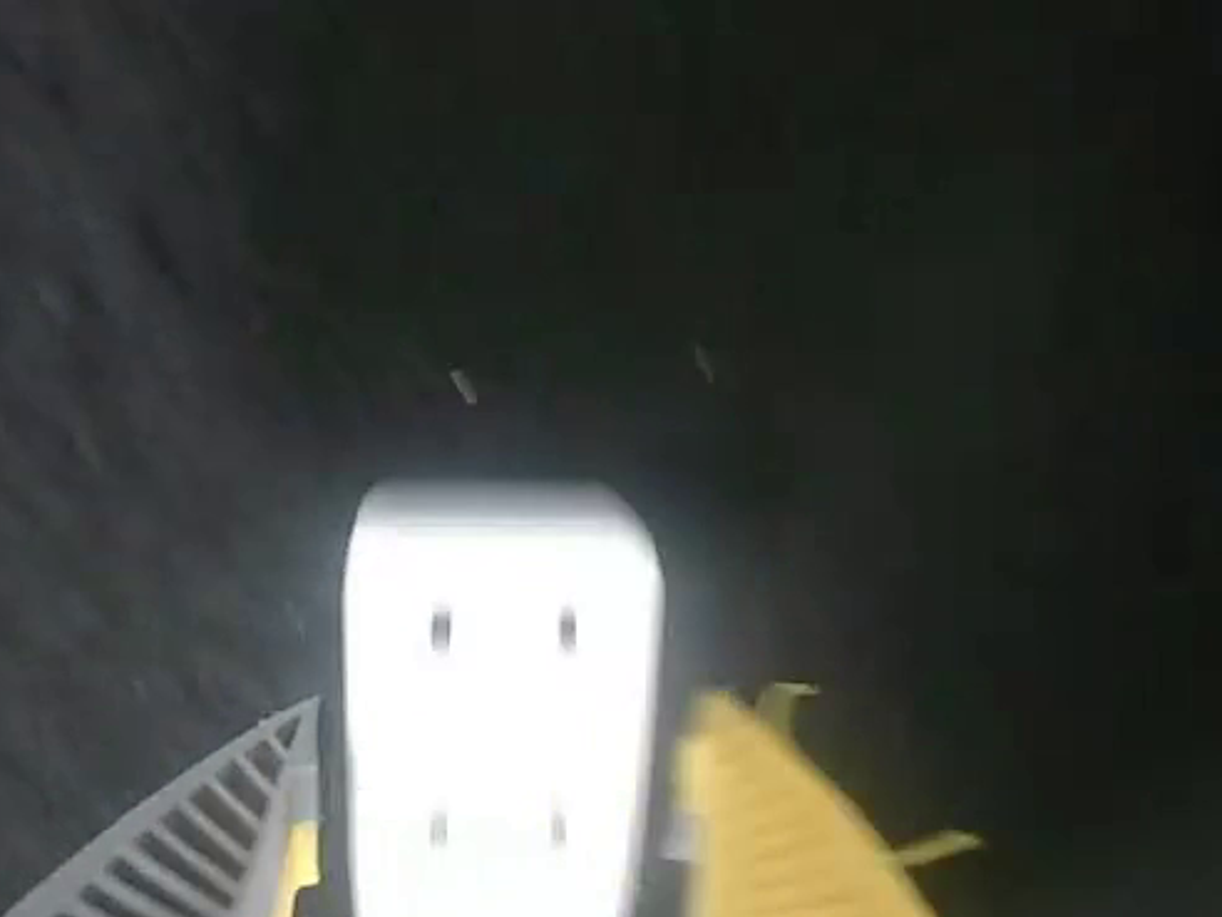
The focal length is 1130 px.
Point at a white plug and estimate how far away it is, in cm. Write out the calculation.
Pixel: (502, 602)
Opposite edges: (351, 756), (649, 756)
Size in the image = 649 - 351 = 298 px
Actual size ≈ 3.1 cm
Distance from the camera = focal length · actual size / size in the image = 1130 · 3.1 / 298 = 11.8 cm
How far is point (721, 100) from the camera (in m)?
0.126
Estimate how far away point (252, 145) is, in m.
0.127
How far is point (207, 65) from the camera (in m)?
0.124
